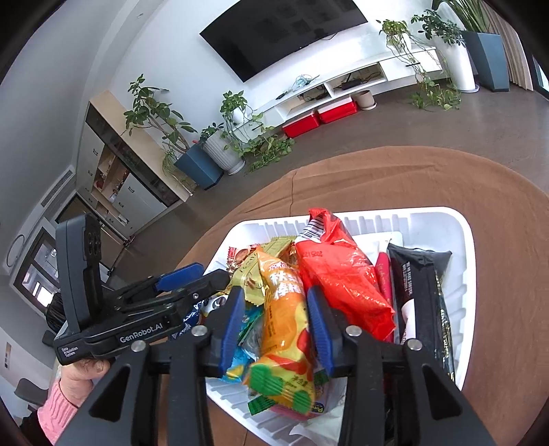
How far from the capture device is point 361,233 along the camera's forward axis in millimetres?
168

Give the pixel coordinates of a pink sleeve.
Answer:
[55,412]

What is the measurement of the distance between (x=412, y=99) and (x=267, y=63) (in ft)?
4.135

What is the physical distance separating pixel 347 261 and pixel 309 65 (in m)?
1.971

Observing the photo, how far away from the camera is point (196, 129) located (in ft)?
6.575

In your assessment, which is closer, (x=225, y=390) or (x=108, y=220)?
(x=225, y=390)

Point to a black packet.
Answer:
[422, 274]

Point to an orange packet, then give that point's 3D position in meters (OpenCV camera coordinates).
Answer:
(285, 309), at (0.004, 0.036, 0.103)

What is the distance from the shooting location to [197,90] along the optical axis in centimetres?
167.3

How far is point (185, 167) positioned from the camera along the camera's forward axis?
2.155 metres

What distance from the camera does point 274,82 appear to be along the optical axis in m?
1.542

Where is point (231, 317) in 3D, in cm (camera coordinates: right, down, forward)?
(-1.9, 3.4, 8.5)

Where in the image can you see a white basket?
(471,261)

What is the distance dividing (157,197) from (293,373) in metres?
3.390

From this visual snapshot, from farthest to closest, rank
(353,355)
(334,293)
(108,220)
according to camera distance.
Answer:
(108,220), (334,293), (353,355)

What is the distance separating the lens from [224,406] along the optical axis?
0.392 feet

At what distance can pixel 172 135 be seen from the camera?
195.8 centimetres

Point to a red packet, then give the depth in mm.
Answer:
(340, 274), 107 mm

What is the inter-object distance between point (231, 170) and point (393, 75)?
1.816m

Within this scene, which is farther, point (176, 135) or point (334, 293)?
point (176, 135)

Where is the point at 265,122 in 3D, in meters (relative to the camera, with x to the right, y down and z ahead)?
(-0.101, -1.031, 1.663)

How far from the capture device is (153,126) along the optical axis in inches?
74.27
